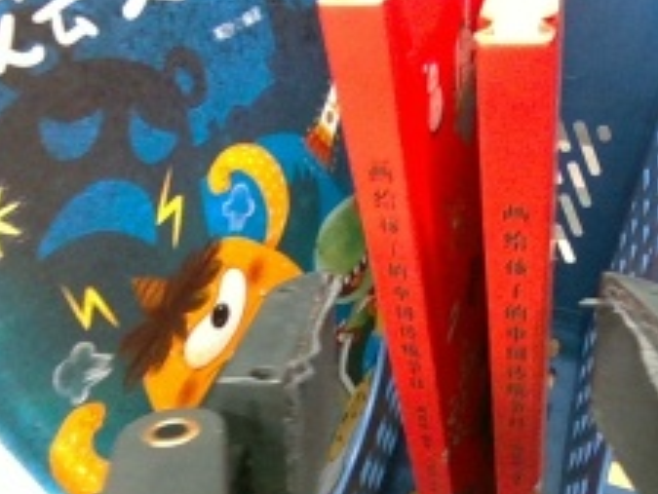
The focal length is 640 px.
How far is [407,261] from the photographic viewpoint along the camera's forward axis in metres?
0.125

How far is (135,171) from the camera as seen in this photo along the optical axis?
0.604ft

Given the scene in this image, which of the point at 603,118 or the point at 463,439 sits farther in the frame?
the point at 603,118

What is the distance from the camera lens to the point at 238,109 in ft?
0.696

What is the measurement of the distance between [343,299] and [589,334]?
5.91 inches

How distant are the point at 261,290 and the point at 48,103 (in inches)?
3.81

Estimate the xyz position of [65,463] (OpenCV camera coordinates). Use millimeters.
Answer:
(-70, 58, 177)

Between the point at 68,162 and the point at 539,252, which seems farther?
the point at 68,162

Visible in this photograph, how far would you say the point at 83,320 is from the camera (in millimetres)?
177

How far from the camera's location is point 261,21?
0.215 meters

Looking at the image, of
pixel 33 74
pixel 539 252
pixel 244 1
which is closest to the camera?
pixel 539 252

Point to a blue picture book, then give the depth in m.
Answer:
[42,179], 0.163 m

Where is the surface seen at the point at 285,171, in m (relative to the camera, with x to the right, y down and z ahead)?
(-0.015, -0.027, 0.234)

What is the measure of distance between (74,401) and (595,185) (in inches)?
9.38

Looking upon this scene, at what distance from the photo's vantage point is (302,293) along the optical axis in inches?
3.74

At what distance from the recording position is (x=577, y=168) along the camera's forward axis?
11.51 inches

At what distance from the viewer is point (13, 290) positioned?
0.160m

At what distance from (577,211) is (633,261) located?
71 mm
